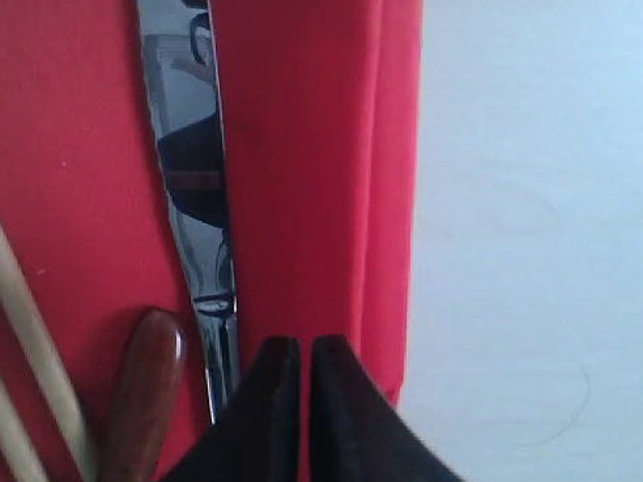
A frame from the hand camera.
The surface at (150, 42) has a depth from the camera of thirteen centimetres.
The surface at (183, 426) has a depth from the camera of seventeen centimetres.
The surface at (539, 233) has a depth from the camera of seventeen centimetres.
The surface at (77, 319) has a depth from the camera of fifteen centimetres.
